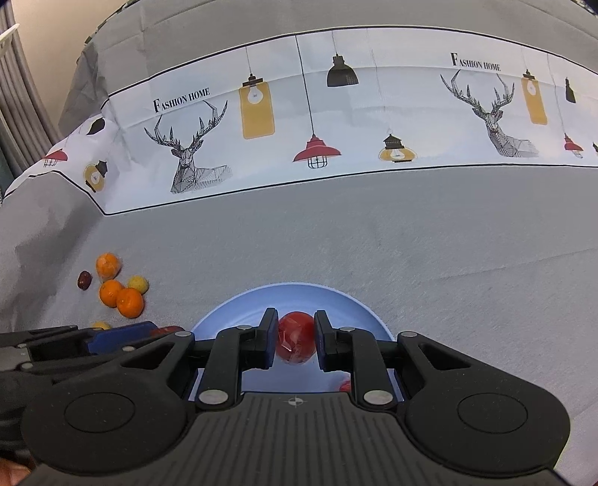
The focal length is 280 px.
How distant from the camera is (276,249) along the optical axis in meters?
0.335

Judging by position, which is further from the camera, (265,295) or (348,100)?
(348,100)

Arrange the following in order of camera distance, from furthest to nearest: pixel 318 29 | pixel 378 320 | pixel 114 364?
pixel 318 29 > pixel 378 320 > pixel 114 364

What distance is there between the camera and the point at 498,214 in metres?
0.303

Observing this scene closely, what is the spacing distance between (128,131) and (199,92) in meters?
0.187

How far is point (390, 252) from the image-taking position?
0.297 metres

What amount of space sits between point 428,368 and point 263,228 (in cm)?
31.6

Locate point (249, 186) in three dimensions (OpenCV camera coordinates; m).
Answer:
(-0.077, -0.105, 0.442)

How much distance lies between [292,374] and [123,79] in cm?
64.2

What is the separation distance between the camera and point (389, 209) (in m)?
0.346

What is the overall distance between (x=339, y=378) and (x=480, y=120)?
1.709 feet

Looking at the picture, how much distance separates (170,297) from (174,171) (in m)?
0.298

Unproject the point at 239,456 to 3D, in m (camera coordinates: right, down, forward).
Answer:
(-0.010, 0.037, 0.040)

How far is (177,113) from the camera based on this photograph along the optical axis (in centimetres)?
48.7

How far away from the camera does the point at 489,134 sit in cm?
40.7

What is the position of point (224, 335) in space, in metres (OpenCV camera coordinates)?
(-0.025, 0.030, 0.094)

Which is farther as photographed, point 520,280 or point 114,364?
point 520,280

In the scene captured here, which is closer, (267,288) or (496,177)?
(267,288)

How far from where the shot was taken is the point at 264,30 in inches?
15.90

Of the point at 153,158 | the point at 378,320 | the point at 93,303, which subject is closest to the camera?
the point at 378,320

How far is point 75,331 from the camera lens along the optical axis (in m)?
0.142

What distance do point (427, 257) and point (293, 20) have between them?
47.4 centimetres

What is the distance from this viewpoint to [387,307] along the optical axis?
0.827 ft
